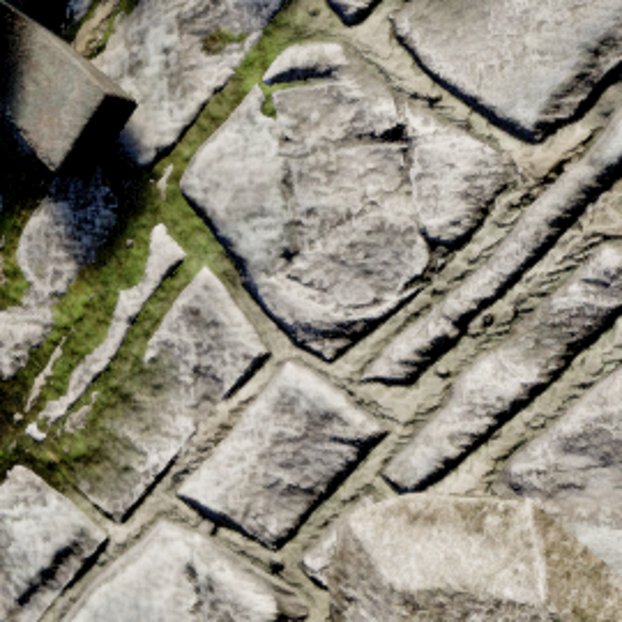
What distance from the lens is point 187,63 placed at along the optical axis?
2263 mm

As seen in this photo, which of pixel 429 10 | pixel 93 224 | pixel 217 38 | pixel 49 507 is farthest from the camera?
pixel 49 507

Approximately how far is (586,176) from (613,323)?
388mm

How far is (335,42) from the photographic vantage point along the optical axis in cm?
215

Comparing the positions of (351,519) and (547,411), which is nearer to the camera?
(547,411)

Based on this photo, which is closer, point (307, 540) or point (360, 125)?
point (360, 125)

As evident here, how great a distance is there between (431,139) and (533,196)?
307 mm

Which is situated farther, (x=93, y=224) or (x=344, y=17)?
(x=93, y=224)

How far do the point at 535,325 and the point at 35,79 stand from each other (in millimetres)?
1698

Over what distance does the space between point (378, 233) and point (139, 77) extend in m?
0.92

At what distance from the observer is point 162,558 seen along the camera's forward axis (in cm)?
250

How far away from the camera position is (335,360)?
89.5 inches

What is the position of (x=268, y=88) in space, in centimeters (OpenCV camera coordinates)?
(-14, -68, 222)

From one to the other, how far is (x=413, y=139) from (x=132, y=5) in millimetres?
1005

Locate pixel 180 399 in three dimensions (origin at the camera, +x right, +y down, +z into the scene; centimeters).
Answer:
(-45, 29, 241)

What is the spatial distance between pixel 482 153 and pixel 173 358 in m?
1.12

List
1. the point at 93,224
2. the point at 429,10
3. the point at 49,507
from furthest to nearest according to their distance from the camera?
1. the point at 49,507
2. the point at 93,224
3. the point at 429,10

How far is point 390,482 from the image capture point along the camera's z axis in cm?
228

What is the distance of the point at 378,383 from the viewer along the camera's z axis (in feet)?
7.38

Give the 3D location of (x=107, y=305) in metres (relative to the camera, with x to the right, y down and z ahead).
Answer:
(-0.71, -0.02, 2.44)

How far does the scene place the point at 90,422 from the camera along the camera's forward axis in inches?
98.6

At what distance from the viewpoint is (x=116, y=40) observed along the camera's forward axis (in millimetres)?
2309

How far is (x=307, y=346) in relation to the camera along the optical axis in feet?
7.50
